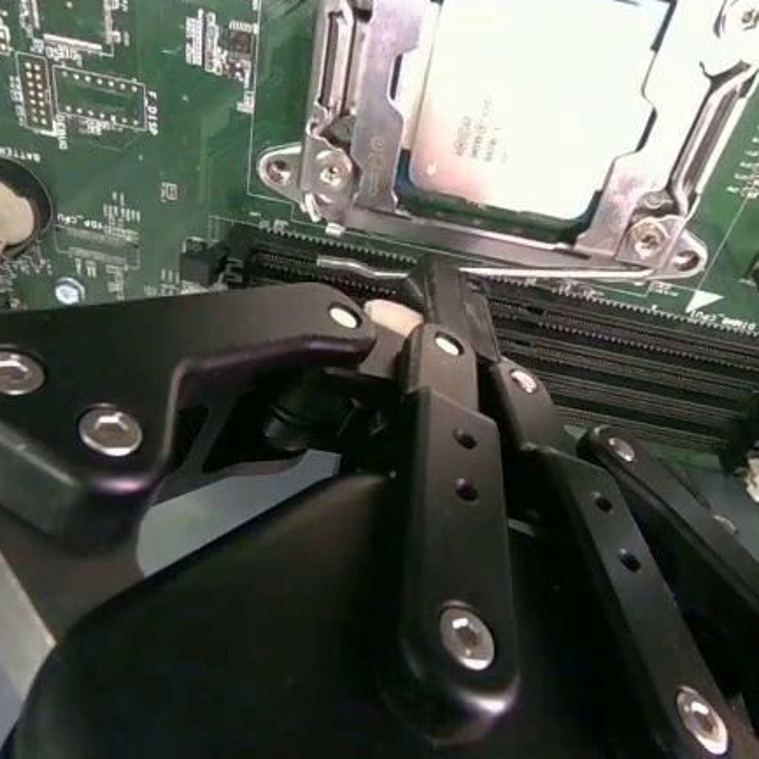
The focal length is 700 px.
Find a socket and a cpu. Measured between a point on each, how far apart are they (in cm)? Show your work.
Socket: at (346, 113), depth: about 14.1 cm
Cpu: at (537, 85), depth: about 13.2 cm
Gap in the image plane: about 3.7 cm
Depth gap = 14.1 - 13.2 = 0.9 cm
Total distance = sqrt(gap in the image plane^2 + depth gap^2) = sqrt(3.7^2 + 0.9^2) = 3.8 cm
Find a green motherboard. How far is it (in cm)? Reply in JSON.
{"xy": [135, 128], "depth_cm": 15.4}
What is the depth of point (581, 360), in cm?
17.8
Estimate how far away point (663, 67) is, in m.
0.128
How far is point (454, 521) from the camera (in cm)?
7.6
